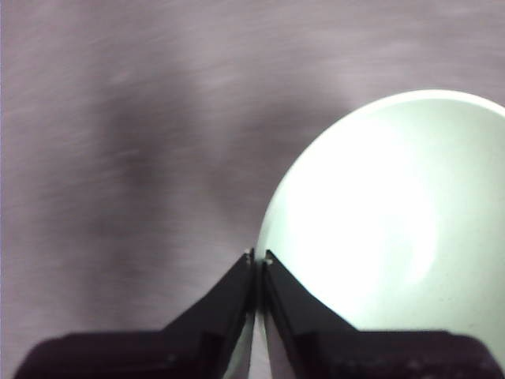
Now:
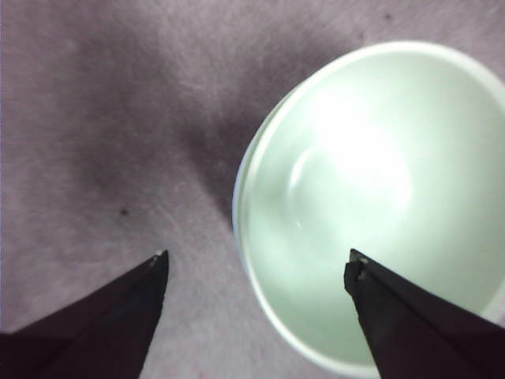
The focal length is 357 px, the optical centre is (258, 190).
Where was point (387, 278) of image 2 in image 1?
on the gripper
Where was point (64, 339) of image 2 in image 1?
on the gripper
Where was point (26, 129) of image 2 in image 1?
[255, 174]
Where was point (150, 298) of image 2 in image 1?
on the gripper
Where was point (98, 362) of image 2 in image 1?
on the gripper
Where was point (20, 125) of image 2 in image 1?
[251, 170]
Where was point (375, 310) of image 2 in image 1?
on the gripper
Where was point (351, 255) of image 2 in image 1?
on the gripper
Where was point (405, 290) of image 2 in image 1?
on the gripper
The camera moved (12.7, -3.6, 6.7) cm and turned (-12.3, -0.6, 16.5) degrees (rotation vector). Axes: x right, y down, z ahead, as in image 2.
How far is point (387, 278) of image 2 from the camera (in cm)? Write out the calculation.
In image 1: it moves with the camera, so can't triangulate
Depth by eye: about 10.6 cm
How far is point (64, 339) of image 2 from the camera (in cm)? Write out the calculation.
In image 1: it moves with the camera, so can't triangulate
Depth by eye: about 7.4 cm
